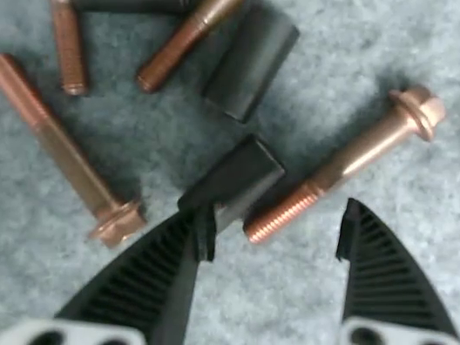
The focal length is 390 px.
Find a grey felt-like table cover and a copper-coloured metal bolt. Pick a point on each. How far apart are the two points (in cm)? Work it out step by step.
Grey felt-like table cover: at (395, 7), depth ≈ 12.9 cm
Copper-coloured metal bolt: at (119, 219), depth ≈ 12.3 cm
Difference in the image plane ≈ 11.1 cm
Depth difference = 12.9 − 12.3 = 0.6 cm
Distance = √(difference in the image plane² + depth difference²) = √(11.1² + 0.6²) = 11.1 cm
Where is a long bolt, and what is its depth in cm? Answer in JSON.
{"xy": [205, 20], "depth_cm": 12.3}
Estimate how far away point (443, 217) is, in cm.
13.5
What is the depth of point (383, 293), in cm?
8.6
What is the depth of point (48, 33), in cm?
13.2
